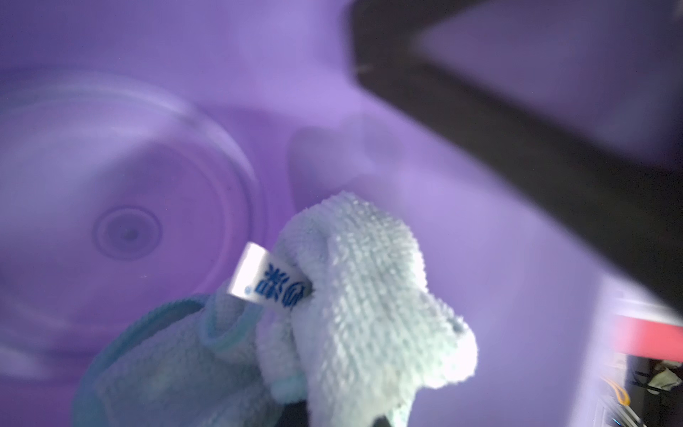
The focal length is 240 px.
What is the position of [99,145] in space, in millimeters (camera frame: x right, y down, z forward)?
(-79, -20, 79)

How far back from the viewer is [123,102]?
76 mm

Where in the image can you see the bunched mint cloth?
[369, 295]

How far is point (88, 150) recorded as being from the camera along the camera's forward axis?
7.9 centimetres

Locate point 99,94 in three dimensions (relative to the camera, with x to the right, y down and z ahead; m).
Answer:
(-0.073, -0.033, 0.073)

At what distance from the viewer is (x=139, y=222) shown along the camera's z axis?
0.093m

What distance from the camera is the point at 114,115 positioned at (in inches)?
3.05

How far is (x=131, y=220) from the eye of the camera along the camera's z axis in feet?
0.302

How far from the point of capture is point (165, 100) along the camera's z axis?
79 millimetres

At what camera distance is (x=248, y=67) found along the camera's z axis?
0.217 ft

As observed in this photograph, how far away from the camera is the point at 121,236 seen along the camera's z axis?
0.302 feet
